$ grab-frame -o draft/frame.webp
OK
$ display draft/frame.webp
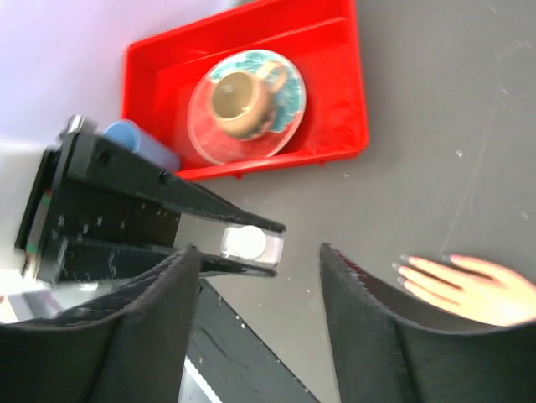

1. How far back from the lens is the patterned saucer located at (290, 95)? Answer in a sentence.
The patterned saucer located at (290, 95) sits about 55.1 cm away.
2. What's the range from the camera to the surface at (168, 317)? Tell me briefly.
Depth: 10.0 cm.
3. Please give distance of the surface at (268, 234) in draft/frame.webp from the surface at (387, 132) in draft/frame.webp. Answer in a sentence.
That's roughly 38.9 cm.
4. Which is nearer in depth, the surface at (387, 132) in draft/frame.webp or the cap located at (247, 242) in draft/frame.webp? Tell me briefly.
The cap located at (247, 242) in draft/frame.webp, I think.
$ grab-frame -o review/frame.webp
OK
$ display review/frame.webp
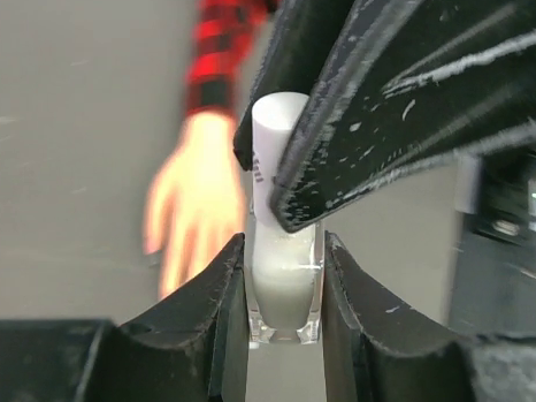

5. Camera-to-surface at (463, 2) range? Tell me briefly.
About 7.8 cm.
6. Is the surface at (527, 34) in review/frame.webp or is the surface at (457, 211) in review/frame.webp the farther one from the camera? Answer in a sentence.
The surface at (457, 211) in review/frame.webp is the more distant one.
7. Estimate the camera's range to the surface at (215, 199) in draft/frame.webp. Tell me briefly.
About 18.8 cm from the camera.
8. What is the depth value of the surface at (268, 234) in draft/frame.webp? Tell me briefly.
About 18.9 cm.
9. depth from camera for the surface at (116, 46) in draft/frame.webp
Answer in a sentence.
The surface at (116, 46) in draft/frame.webp sits about 62.0 cm away.
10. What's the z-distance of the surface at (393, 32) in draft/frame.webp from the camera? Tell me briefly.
Around 53.3 cm.
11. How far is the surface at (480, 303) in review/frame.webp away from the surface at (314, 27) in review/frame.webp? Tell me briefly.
Roughly 40.8 cm.
